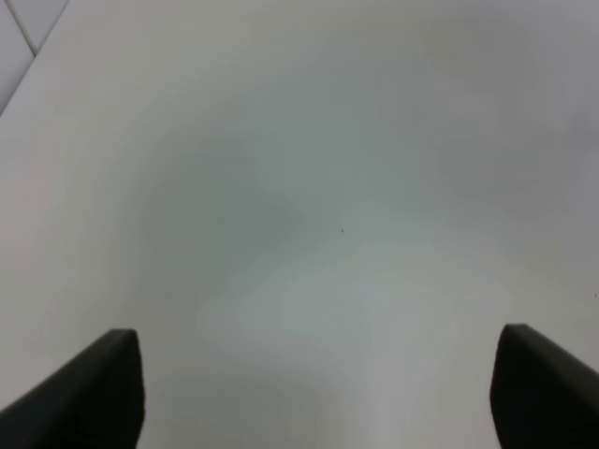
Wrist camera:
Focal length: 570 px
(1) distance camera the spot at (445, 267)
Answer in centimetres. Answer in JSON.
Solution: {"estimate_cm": 42.4}
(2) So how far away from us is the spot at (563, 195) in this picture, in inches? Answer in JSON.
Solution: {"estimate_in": 18.1}
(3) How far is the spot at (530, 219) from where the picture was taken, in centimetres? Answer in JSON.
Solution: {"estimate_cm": 44.7}
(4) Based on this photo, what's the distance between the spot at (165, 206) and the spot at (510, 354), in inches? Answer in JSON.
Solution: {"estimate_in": 14.8}
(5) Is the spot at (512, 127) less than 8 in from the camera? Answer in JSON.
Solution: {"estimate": false}
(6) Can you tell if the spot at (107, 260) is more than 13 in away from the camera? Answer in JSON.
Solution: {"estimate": true}
